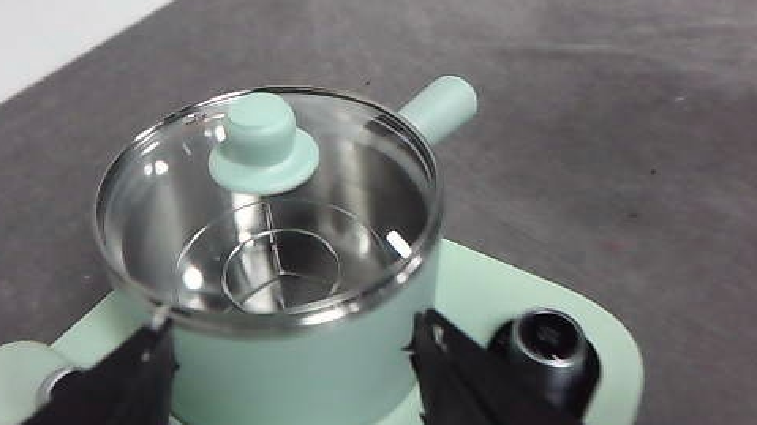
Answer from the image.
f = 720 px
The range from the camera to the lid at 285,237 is 37.5 centimetres.
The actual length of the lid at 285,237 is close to 15.3 centimetres.
